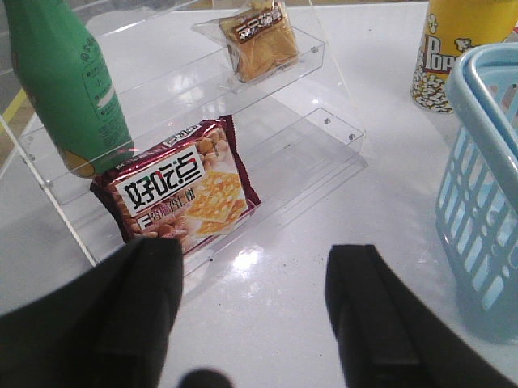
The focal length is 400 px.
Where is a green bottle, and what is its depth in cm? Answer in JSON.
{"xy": [60, 68], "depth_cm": 29.5}
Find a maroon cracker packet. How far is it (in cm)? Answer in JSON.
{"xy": [186, 190], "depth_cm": 37.8}
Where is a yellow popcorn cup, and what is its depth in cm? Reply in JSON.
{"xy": [459, 26], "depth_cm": 48.3}
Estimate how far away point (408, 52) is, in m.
0.70
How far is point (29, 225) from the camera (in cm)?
46.9
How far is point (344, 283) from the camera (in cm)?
9.4
